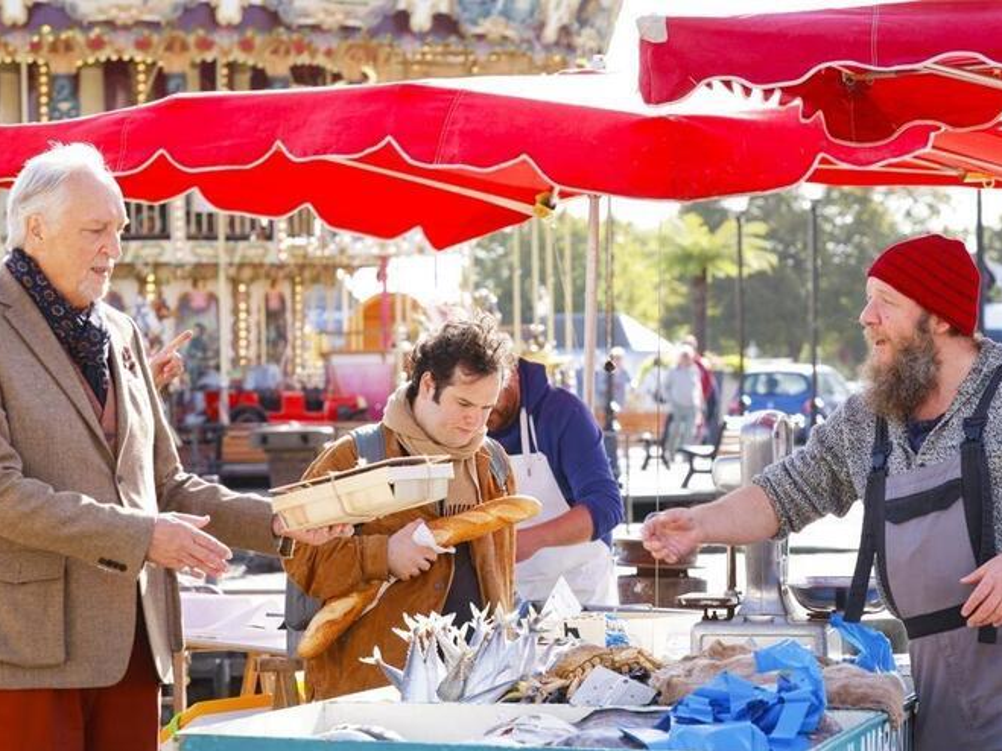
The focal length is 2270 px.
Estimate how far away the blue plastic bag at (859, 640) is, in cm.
520.3
